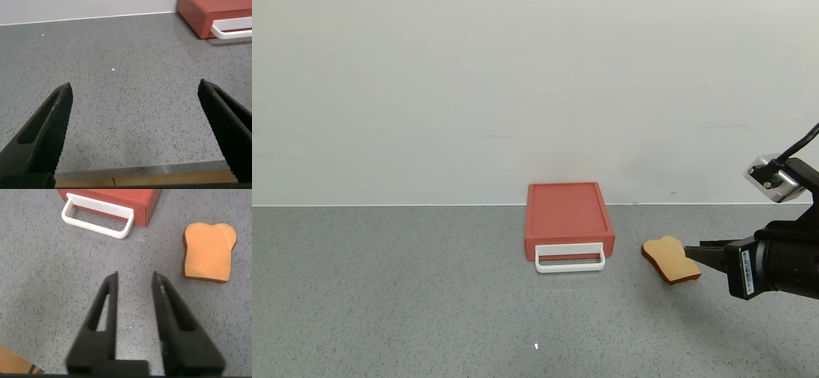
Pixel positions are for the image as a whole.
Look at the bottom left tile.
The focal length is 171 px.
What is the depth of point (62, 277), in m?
0.371
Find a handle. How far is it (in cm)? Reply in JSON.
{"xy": [97, 215], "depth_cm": 39.4}
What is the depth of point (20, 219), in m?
0.421
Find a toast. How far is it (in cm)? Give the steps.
Position in the image: (209, 251)
Endpoints: (185, 252), (231, 253)
Span in pixels = √((231 − 185)² + (253 − 252)²) = 46 px
Real span ≈ 8.4 cm
Depth = focal length × real span ÷ span in pixels = 171 × 8.4 ÷ 46 = 31.2 cm
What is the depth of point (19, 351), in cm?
34.6
